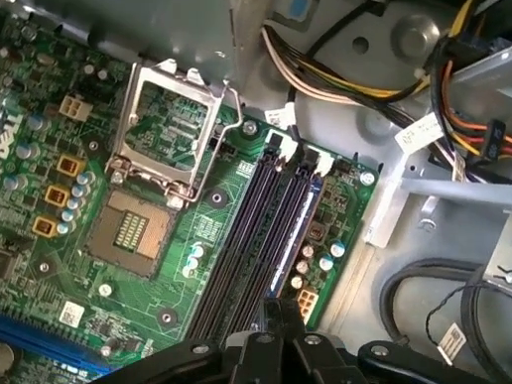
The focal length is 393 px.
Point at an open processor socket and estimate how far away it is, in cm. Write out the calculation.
Position in the image: (138, 230)
Edge pixels: (98, 219), (165, 247)
Span in the image = sqrt((165 - 98)**2 + (247 - 219)**2) = 73 px
Actual span ~ 4.0 cm
Depth = focal length * actual span / span in the image = 393 * 4.0 / 73 = 21.5 cm
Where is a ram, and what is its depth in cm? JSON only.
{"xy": [301, 220], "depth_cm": 20.5}
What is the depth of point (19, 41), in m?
0.214
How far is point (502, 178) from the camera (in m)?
0.210
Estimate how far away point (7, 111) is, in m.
0.216
